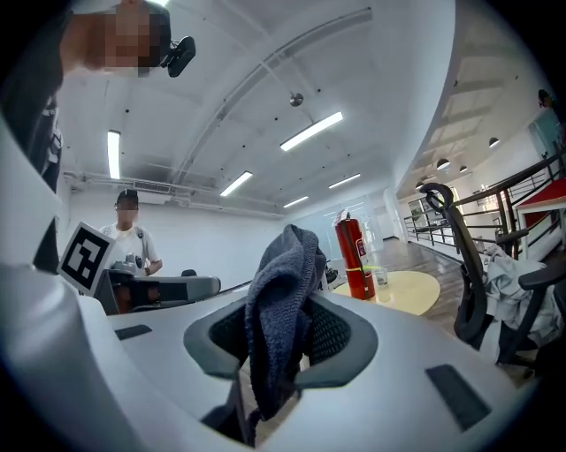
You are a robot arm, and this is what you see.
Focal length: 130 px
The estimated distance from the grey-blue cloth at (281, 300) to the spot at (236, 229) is 5.4 m.
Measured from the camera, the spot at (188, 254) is 3.5 m away.
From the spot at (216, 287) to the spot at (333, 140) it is 4.6 m.
